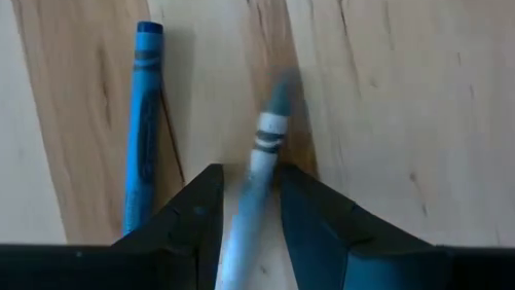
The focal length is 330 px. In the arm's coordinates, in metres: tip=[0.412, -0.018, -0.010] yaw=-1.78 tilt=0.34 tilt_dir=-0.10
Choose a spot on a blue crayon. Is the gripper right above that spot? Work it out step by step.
Blue crayon: at (143, 131)
Where the gripper would land: (254, 181)
Error right in the image ≈ -0.033 m
Error up in the image ≈ 0.017 m
Image right, in the arm's axes = (cos(yaw), sin(yaw)) = (cos(-1.78), sin(-1.78)) = (-0.208, -0.978)
Image up, in the arm's axes = (-sin(yaw), cos(yaw)) = (0.978, -0.208)
Move = error right · image right + error up · image up = -0.033 · (-0.208, -0.978) + 0.017 · (0.978, -0.208) = (0.023, 0.029) m
Goal = tip + move = (0.412, -0.018) + (0.023, 0.029) = (0.435, 0.011) m
Length of the move = √(0.023² + 0.029²) = 0.037 m
Lined up (within 0.02 m)? 0.037 ≥ 0.02, so no
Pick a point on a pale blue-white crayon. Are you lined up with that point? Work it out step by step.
Pale blue-white crayon: at (265, 136)
Where the gripper would land: (254, 181)
Error right in the image ≈ 0.003 m
Error up in the image ≈ 0.016 m
Image right, in the arm's axes = (cos(yaw), sin(yaw)) = (cos(-1.78), sin(-1.78)) = (-0.208, -0.978)
Image up, in the arm's axes = (-sin(yaw), cos(yaw)) = (0.978, -0.208)
Move = error right · image right + error up · image up = 0.003 · (-0.208, -0.978) + 0.016 · (0.978, -0.208) = (0.015, -0.006) m
Goal = tip + move = (0.412, -0.018) + (0.015, -0.006) = (0.427, -0.024) m
Length of the move = √(0.015² + (-0.006)²) = 0.016 m
Lined up (within 0.02 m)? 0.016 < 0.02, so yes
